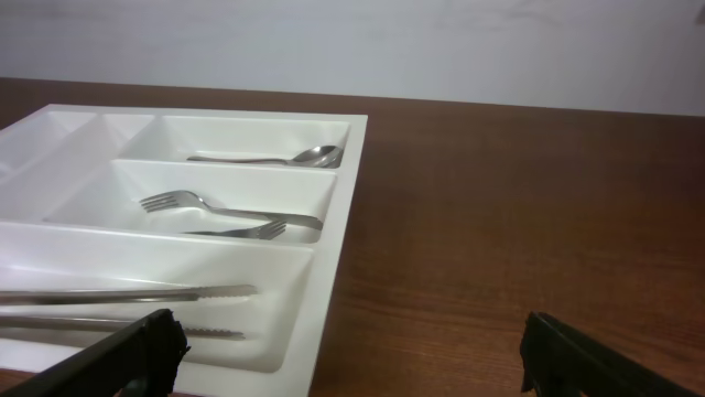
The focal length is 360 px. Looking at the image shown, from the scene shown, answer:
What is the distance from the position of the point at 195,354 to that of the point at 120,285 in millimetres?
112

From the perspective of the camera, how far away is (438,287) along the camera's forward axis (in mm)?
314

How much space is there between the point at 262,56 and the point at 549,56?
46.4 centimetres

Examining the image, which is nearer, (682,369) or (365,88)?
(682,369)

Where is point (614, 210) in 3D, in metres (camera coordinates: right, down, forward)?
(0.284, 0.014, 0.379)

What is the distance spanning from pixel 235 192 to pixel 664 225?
0.441 meters

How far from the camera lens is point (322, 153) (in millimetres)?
453

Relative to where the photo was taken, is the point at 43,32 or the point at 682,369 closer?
the point at 682,369

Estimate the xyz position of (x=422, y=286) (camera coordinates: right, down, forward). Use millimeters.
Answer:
(65, 79, 316)

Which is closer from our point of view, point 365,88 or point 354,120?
point 354,120

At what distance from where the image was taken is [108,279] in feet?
1.075

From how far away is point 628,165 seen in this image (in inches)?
17.52

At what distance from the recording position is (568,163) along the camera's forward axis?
0.459 metres

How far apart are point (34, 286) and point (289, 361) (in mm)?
282

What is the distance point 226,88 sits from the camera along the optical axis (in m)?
0.673

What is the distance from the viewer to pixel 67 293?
0.313m

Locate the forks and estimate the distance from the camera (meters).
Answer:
(251,215), 0.375 meters

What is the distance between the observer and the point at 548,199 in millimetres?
403
